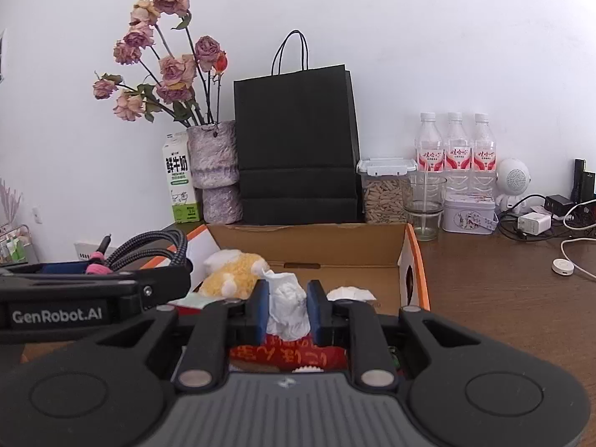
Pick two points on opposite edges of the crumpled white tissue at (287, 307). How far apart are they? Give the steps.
Real size ≈ 3.1 cm
Edges: (285, 272), (289, 341)
Size in the image = √((289 - 285)² + (341 - 272)²) = 69 px
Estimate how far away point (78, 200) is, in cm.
109.5
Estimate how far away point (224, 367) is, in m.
0.062
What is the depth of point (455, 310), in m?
0.329
